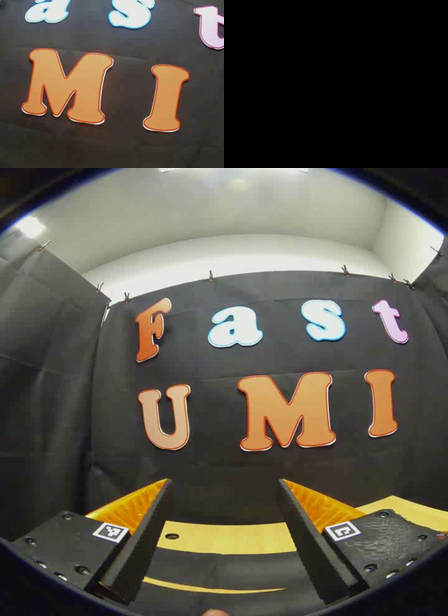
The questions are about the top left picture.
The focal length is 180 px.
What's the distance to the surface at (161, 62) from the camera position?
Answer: 71.4 centimetres
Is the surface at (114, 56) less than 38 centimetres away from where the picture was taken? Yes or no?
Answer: no
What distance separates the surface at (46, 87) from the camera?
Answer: 69.6 centimetres
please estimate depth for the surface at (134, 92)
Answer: 70.1 centimetres
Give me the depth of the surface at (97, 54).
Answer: 70.9 centimetres
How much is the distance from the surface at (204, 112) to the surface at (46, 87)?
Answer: 68.8 centimetres
